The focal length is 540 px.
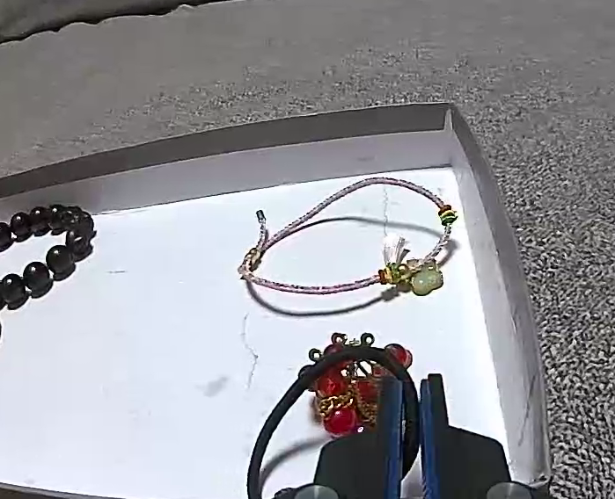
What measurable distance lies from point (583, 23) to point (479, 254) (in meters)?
0.354

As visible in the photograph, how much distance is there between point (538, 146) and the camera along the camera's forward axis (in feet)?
0.869

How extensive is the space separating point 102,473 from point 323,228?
0.453 feet

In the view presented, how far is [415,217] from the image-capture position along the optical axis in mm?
233

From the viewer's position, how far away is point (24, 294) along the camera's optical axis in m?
0.251

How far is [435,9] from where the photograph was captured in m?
0.494

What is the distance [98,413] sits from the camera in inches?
7.32

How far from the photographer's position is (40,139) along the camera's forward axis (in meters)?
0.431

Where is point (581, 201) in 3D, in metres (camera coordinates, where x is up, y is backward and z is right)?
(0.023, -0.222, 0.122)

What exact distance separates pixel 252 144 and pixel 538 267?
0.150m

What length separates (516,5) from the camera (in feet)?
1.562

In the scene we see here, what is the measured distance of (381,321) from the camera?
19.2 centimetres

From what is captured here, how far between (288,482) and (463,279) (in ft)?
0.328

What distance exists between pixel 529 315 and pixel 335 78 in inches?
11.36

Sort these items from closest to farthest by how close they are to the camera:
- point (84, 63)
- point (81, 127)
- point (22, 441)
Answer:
point (22, 441), point (81, 127), point (84, 63)

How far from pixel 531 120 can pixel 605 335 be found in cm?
16.6

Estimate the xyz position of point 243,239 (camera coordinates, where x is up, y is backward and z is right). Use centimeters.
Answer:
(0.5, -24.8, -3.0)

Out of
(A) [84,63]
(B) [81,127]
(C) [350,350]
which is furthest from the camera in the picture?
(A) [84,63]

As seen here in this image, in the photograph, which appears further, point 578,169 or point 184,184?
point 184,184

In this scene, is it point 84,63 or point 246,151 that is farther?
point 84,63

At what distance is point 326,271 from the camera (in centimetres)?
21.8

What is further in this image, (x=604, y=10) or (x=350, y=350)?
(x=604, y=10)

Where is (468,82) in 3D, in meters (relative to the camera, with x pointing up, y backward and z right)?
(0.115, -0.346, 0.106)
